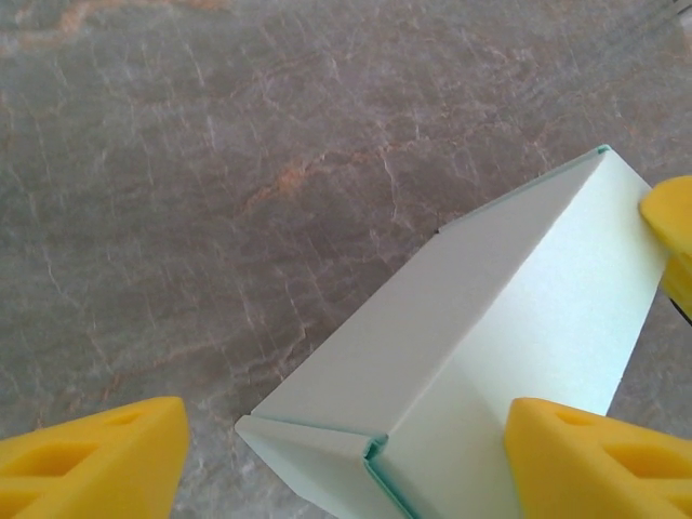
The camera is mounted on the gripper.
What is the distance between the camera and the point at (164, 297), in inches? 6.7 in
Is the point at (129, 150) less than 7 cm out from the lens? no
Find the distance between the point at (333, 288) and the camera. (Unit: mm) 206 mm
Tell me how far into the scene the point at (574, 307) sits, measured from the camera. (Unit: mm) 123 mm
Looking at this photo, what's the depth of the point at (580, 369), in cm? 11.4 cm
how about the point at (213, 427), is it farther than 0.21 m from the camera no
